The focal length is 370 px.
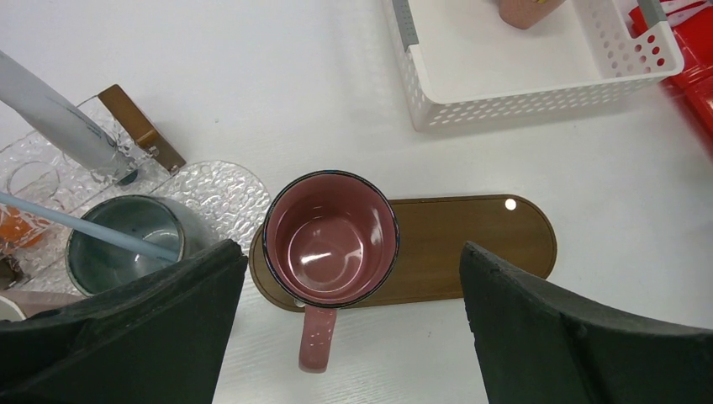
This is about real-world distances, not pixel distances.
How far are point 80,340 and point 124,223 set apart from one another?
0.876ft

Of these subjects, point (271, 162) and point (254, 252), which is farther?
point (271, 162)

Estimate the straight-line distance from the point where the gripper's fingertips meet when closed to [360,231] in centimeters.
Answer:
18.8

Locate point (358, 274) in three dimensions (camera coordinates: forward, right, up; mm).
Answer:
(333, -3, -63)

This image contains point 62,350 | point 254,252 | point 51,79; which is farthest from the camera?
point 51,79

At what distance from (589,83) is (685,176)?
0.708ft

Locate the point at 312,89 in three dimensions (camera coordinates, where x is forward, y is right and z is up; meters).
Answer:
(0.410, -0.055, 0.131)

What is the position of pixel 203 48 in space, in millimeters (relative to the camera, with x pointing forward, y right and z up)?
(404, -177, 176)

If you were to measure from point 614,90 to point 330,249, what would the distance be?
0.357 m

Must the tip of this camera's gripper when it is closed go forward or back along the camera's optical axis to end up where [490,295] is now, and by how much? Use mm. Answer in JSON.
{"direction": "back", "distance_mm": 38}

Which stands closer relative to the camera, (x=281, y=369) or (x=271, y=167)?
(x=281, y=369)

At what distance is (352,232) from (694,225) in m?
0.421

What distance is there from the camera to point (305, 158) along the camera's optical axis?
0.390 m

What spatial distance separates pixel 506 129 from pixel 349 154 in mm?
192

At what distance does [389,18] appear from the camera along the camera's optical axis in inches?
16.73

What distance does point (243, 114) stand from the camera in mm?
392

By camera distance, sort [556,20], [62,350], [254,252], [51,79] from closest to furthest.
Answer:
[62,350], [254,252], [51,79], [556,20]

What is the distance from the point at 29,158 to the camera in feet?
0.949

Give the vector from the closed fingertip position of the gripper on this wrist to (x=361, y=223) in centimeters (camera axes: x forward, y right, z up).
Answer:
(16.7, 0.4, 0.1)

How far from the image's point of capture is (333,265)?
34.0 cm

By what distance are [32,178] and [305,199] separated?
0.223m

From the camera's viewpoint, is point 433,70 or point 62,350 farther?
point 433,70

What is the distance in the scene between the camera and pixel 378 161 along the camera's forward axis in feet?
1.315

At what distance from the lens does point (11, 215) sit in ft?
0.917

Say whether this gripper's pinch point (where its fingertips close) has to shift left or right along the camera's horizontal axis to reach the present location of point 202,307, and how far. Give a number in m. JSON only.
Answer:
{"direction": "left", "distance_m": 0.044}

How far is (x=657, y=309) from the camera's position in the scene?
15.93 inches

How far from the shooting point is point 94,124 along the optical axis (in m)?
0.280
